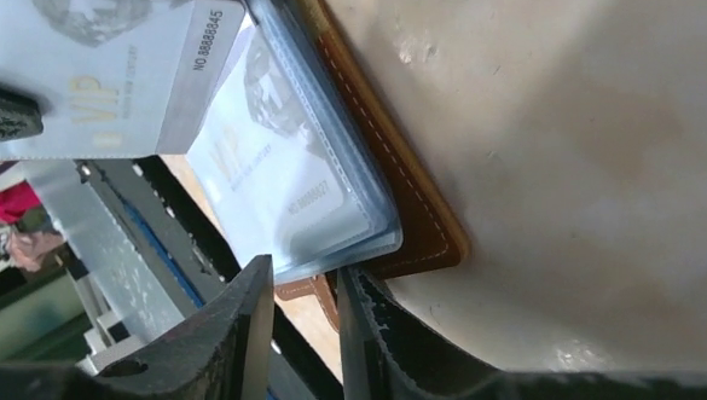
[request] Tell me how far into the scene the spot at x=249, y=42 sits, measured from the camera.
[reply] 119 mm
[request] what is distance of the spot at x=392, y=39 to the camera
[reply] 103 mm
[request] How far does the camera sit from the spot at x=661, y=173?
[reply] 78 mm
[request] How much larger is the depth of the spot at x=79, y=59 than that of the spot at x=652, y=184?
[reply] 41 mm
